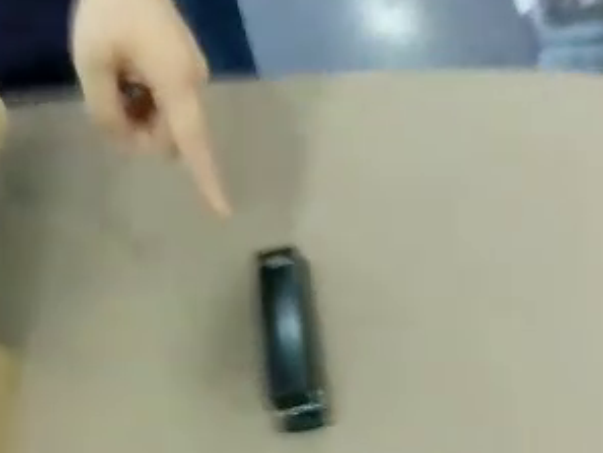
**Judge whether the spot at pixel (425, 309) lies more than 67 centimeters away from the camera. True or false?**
false

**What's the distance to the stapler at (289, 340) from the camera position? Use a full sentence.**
The stapler at (289, 340) appears at a camera distance of 43.2 centimeters.

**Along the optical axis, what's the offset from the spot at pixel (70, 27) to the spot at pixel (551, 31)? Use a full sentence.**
The spot at pixel (551, 31) is more remote from the camera than the spot at pixel (70, 27) by 80.9 centimeters.

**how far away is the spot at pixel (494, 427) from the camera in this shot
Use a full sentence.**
The distance from the camera to the spot at pixel (494, 427) comes out to 43.5 centimeters.

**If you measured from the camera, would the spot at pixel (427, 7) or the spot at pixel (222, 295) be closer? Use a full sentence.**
In the depth comparison of the spot at pixel (427, 7) and the spot at pixel (222, 295), the closer one is the spot at pixel (222, 295).

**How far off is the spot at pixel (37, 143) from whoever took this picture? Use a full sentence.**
The spot at pixel (37, 143) appears at a camera distance of 62.0 centimeters.

